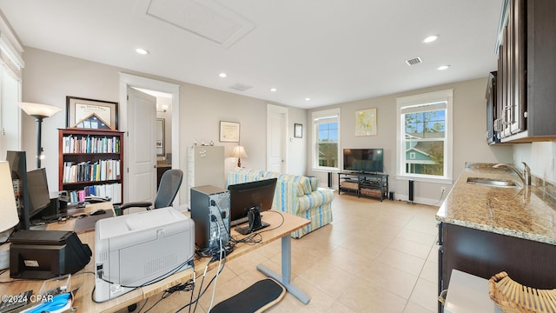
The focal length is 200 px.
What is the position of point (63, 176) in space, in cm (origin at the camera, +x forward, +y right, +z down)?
(284, -298, 28)

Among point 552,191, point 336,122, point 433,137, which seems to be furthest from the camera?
point 336,122

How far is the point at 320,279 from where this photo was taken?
207cm

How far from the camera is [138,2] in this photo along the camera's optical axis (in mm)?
1914

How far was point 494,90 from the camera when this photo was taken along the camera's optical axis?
8.14 feet

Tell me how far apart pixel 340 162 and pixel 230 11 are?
5.02 m

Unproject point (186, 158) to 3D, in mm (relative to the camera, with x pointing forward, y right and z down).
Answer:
(4285, -1926, 46)

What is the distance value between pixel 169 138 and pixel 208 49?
11.8ft

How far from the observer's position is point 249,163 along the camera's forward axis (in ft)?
17.8

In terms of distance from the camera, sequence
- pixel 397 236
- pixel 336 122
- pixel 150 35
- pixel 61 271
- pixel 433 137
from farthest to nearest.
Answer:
pixel 336 122 → pixel 433 137 → pixel 397 236 → pixel 150 35 → pixel 61 271

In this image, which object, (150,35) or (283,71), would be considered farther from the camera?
(283,71)

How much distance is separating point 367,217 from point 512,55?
10.3 feet

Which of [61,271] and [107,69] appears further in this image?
[107,69]

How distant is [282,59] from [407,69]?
2192 millimetres

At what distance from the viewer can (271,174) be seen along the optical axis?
11.1 feet

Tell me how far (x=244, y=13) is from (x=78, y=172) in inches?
125

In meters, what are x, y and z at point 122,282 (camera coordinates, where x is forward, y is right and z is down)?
(0.88, -0.67, 0.54)

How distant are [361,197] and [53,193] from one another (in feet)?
18.2

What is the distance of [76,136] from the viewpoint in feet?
9.94

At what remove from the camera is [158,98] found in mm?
5426

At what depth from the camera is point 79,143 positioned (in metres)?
2.98

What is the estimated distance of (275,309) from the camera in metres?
1.70

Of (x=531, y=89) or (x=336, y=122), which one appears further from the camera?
(x=336, y=122)
